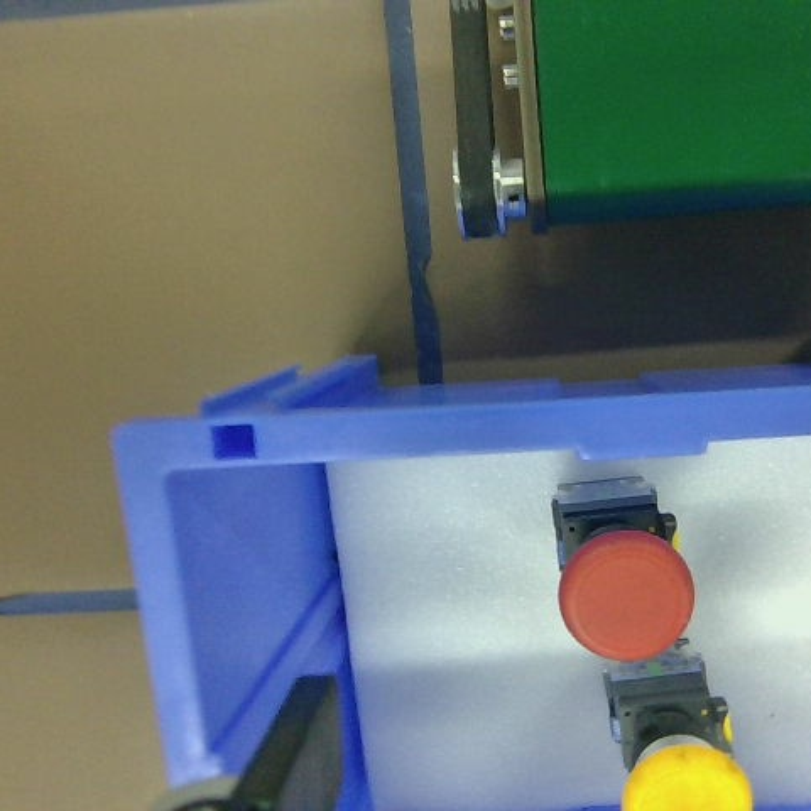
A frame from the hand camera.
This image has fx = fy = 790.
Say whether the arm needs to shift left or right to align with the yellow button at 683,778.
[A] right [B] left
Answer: A
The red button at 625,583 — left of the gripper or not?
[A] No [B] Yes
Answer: A
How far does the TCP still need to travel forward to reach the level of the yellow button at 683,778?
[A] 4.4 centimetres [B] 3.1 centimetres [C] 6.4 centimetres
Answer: C
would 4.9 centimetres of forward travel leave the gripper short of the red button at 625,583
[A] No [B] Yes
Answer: B
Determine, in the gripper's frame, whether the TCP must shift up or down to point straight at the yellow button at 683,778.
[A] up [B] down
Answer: B
